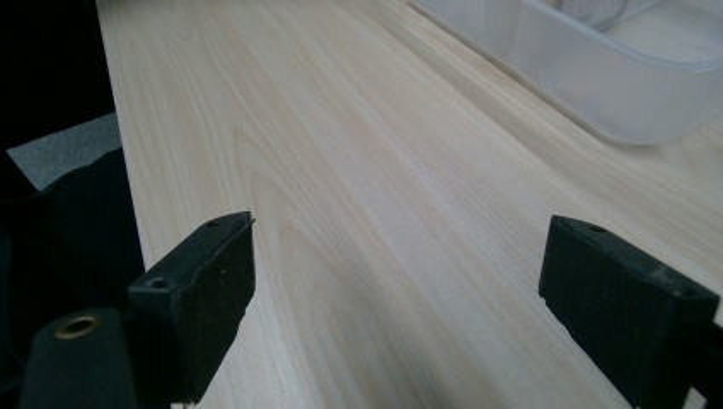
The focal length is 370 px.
From this vantage point, how far off is the spot at pixel (178, 360)?
Somewhere near 63 mm.
what's the real distance the spot at pixel (319, 215) to the spot at pixel (178, 360)
approx 124 mm
Looking at this photo, would you say the spot at pixel (648, 113) is nearer to the camera than the spot at pixel (57, 229)?
yep
